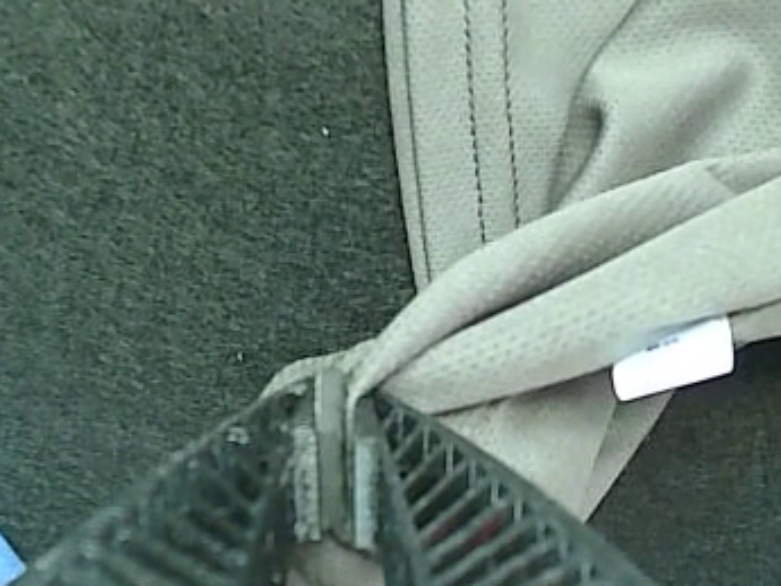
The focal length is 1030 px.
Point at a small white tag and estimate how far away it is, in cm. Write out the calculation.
Pixel: (691, 356)
Opposite edges: (612, 375), (733, 342)
Size in the image = sqrt((733 - 612)**2 + (375 - 342)**2) = 125 px
Real size ~ 1.8 cm
Depth = focal length * real size / size in the image = 1030 * 1.8 / 125 = 14.8 cm
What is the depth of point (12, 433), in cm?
20.1
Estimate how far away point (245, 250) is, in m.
0.191
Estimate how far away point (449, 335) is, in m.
0.147
